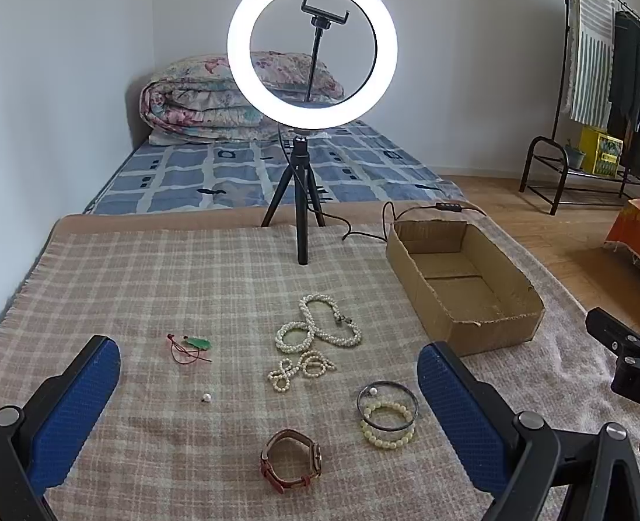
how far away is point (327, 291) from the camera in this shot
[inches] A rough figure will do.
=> Approx. 21 in
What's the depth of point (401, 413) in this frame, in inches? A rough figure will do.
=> Approx. 14 in
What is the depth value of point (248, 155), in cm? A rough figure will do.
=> Approx. 110 cm
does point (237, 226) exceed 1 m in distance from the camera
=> No
